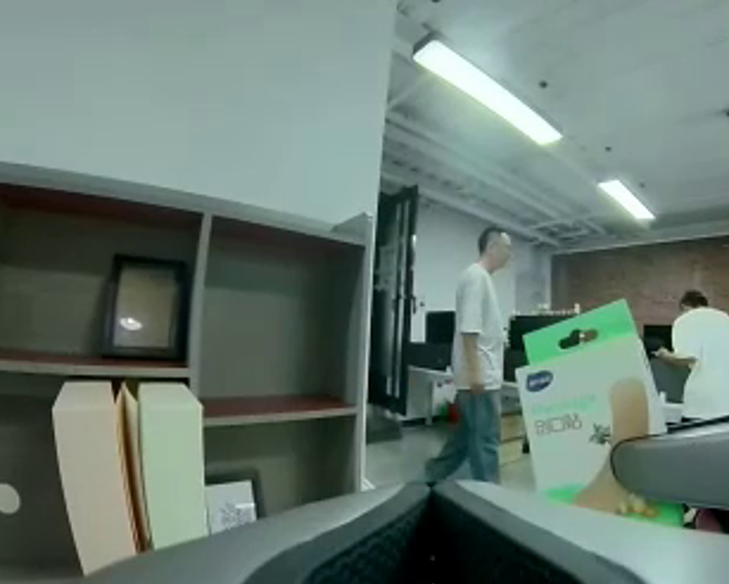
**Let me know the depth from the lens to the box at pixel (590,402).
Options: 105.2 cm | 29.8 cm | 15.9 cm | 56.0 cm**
15.9 cm

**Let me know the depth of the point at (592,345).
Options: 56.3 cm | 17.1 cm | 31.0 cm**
17.1 cm

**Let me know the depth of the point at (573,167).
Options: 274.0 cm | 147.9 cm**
274.0 cm

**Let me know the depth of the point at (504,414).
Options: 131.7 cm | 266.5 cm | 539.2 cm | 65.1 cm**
266.5 cm

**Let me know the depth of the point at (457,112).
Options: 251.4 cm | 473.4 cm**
251.4 cm

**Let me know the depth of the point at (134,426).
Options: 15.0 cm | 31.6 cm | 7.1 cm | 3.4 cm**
31.6 cm

